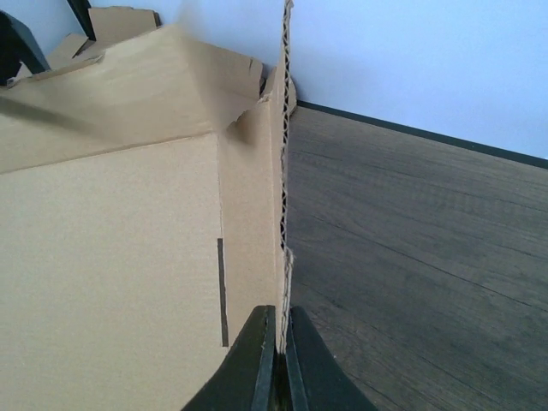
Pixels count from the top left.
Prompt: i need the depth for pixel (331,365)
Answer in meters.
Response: Looks like 0.062 meters.

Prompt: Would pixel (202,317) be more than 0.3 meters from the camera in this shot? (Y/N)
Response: N.

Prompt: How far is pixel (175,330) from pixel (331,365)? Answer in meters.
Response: Estimated: 0.146 meters.

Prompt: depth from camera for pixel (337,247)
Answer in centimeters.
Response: About 32.6 centimeters.

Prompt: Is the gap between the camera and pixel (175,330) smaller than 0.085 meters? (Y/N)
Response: N.

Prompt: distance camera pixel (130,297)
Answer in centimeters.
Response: Pixel (130,297) sits about 20.0 centimeters away.

